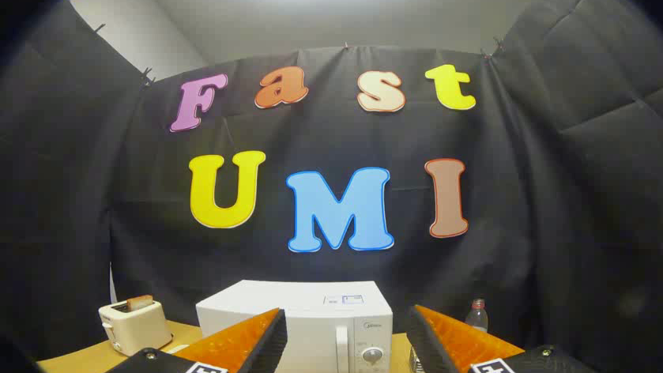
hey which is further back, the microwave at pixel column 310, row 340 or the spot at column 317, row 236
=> the spot at column 317, row 236
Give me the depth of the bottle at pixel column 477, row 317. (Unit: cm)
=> 42.7 cm
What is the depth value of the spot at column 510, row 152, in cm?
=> 76.8 cm
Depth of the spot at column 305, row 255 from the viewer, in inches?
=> 31.5 in
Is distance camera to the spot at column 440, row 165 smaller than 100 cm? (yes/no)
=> yes
